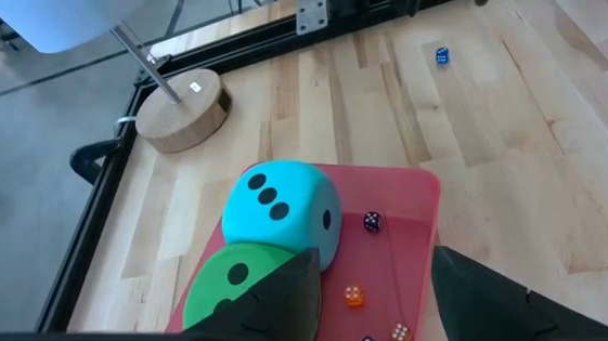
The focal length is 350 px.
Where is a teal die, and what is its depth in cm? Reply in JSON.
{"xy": [282, 212], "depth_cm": 27.4}
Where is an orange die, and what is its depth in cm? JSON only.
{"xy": [354, 292], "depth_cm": 29.9}
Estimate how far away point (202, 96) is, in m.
0.492
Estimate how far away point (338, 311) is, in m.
0.302
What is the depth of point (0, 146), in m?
2.604
